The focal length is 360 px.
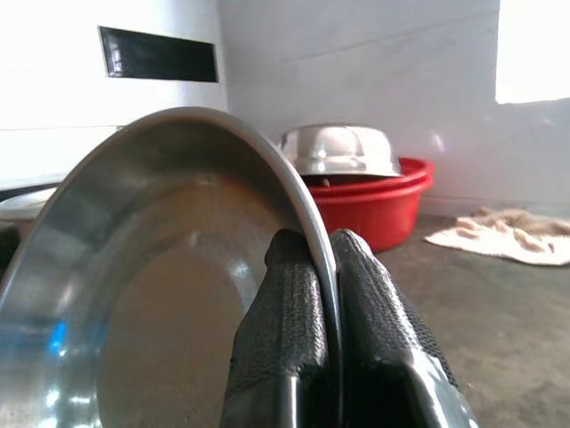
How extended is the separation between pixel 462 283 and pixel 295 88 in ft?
1.898

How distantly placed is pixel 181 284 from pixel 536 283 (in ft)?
1.195

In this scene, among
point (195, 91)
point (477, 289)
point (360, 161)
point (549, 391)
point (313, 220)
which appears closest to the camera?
point (313, 220)

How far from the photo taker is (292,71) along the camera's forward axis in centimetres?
80.1

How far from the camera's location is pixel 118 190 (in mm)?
162

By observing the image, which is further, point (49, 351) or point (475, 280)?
point (475, 280)

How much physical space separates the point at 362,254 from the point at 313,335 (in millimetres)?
24

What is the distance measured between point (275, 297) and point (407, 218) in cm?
44.5

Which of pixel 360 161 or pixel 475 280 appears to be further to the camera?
pixel 360 161

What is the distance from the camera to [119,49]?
74.6 centimetres

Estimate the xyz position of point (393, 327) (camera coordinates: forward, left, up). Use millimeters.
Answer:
(61, -18, -20)

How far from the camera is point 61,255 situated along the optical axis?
16.6cm

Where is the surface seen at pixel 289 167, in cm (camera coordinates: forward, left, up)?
(9.0, -0.1, 1.1)

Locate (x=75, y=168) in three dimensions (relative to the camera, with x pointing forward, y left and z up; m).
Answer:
(0.155, 0.090, 0.018)

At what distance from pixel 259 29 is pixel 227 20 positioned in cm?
10.3

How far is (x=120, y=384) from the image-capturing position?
15.1cm

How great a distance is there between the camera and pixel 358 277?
0.071 metres

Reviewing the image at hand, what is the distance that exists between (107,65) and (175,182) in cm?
70.5

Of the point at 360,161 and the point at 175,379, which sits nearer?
the point at 175,379

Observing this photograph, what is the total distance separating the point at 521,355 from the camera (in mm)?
252

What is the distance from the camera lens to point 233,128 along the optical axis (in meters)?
0.105

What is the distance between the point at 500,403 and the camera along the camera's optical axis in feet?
0.690

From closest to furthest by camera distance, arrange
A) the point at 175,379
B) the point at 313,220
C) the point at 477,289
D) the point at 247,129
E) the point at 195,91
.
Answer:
the point at 313,220
the point at 247,129
the point at 175,379
the point at 477,289
the point at 195,91
